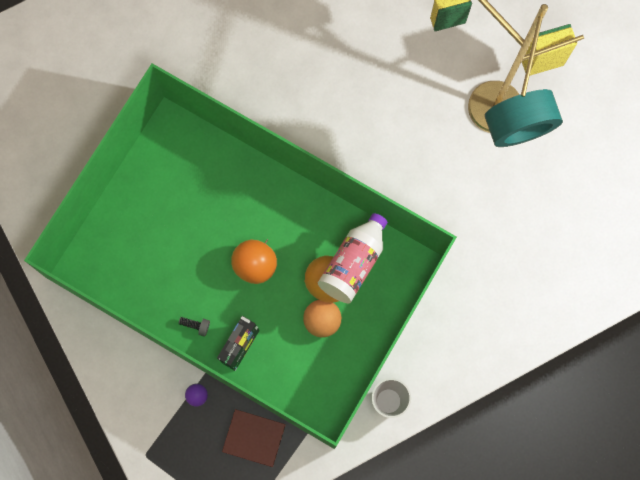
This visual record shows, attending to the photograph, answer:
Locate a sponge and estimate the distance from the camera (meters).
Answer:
[449, 13], 1.943 meters

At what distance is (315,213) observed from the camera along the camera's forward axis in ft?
7.212

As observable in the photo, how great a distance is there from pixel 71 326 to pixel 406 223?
62.2 centimetres

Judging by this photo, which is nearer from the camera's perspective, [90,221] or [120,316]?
[120,316]

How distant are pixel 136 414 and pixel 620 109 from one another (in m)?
1.043

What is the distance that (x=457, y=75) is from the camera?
2256mm

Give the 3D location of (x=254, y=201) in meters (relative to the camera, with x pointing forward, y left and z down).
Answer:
(2.202, 0.119, -0.070)

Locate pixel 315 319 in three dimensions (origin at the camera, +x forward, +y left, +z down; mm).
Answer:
(2096, 8, 138)

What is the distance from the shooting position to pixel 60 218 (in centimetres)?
205.3

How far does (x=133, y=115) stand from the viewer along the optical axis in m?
2.125

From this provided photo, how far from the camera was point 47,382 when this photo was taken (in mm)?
2926

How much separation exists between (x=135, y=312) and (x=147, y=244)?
4.92 inches

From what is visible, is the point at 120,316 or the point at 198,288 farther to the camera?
the point at 198,288

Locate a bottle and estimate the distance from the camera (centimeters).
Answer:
(353, 260), 200.9 centimeters

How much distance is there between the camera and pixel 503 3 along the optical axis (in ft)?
7.496

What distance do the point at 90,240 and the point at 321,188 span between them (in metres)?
0.428

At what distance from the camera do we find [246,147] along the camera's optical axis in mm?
2222

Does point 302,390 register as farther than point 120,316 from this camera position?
Yes

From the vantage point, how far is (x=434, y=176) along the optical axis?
2.217 m
